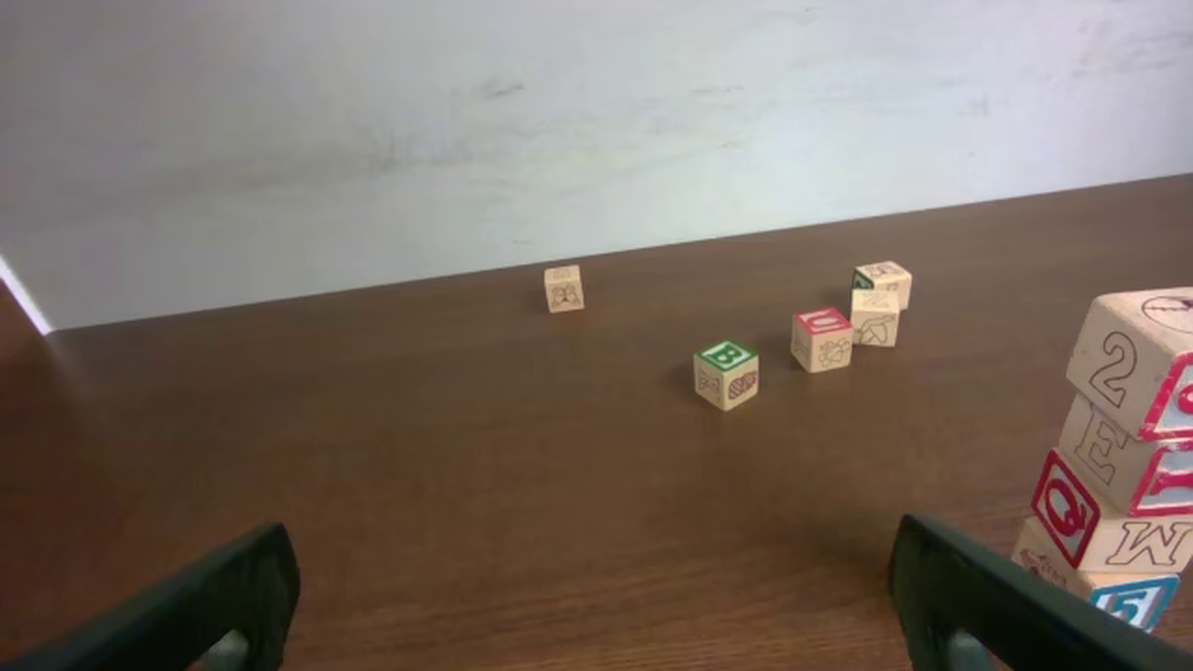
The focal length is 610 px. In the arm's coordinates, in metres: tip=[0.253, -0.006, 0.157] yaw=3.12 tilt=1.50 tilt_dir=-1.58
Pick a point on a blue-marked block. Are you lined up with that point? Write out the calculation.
Blue-marked block: at (1128, 601)
Spot straight below the gripper: below the picture
Error right in the picture ~ 0.163 m
Error up in the picture ~ 0.064 m
Picture right, in the arm's axes = (cos(yaw), sin(yaw)) = (cos(3.12), sin(3.12)) = (-1.000, 0.022)
Picture up, in the arm's axes = (-sin(yaw), cos(yaw)) = (-0.022, -1.000)
Move = error right * picture right + error up * picture up = 0.163 * (-1.000, 0.022) + 0.064 * (-0.022, -1.000) = (-0.164, -0.060) m
New position = tip + move = (0.253, -0.006) + (-0.164, -0.060) = (0.089, -0.066) m
Distance to move = sqrt((-0.164)**2 + (-0.060)**2) = 0.175 m
Lined up (within 0.02 m)? 0.175 >= 0.02, so no
